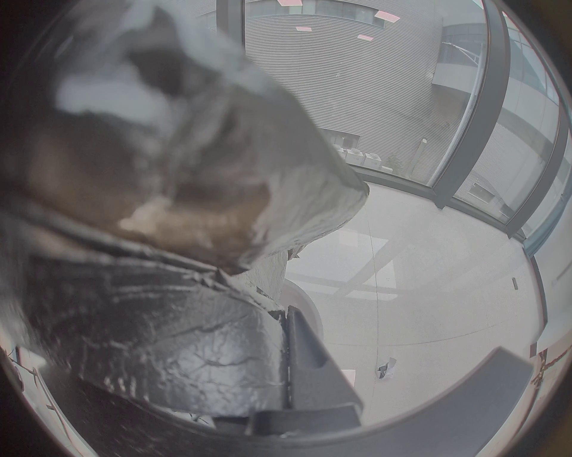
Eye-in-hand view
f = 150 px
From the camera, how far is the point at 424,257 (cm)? I'd estimate 54.5 centimeters.
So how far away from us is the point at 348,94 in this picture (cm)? Roughly 63.3 centimeters.
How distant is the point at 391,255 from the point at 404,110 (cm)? 83.4 centimeters or so.
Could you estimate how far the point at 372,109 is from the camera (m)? 0.653 meters, roughly.
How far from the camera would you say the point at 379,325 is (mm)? It's roughly 398 millimeters from the lens.
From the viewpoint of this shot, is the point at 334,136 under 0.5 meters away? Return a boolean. false
